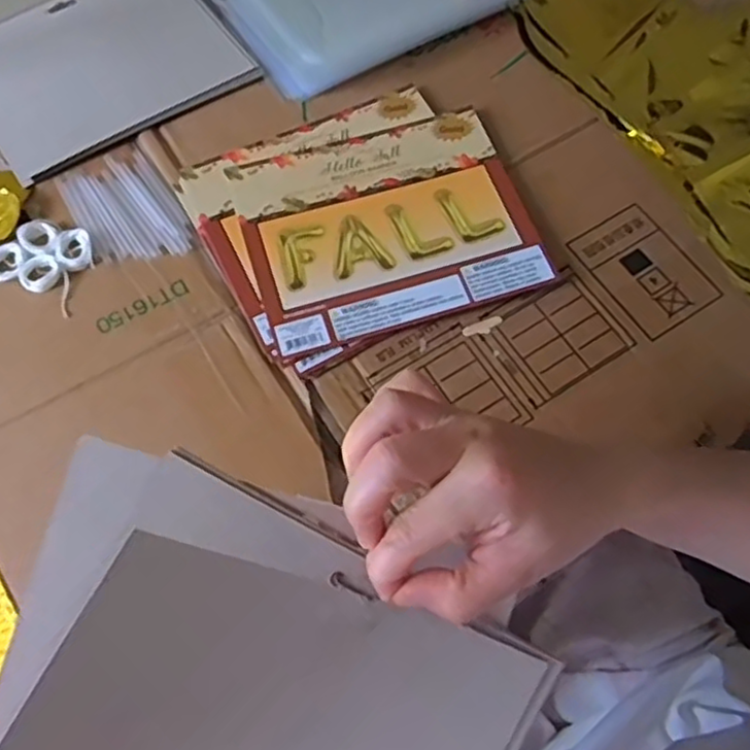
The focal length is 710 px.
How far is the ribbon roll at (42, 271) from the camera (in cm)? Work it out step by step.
Edge pixels: (17, 273), (61, 273)
True span ≈ 3.0 cm
Span in the image = 61 - 17 = 44 px
Depth = focal length · true span / span in the image = 710 · 3.0 / 44 = 48.4 cm
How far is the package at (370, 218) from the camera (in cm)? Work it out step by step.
Edge pixels: (252, 271), (518, 195)
True span ≈ 19.3 cm
Span in the image = √((518 - 252)² + (271 - 195)²) = 277 px
Depth = focal length · true span / span in the image = 710 · 19.3 / 277 = 49.5 cm
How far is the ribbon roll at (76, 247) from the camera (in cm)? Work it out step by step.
Edge pixels: (74, 228), (74, 272)
True span ≈ 3.0 cm
Span in the image = 272 - 228 = 44 px
Depth = focal length · true span / span in the image = 710 · 3.0 / 44 = 48.4 cm
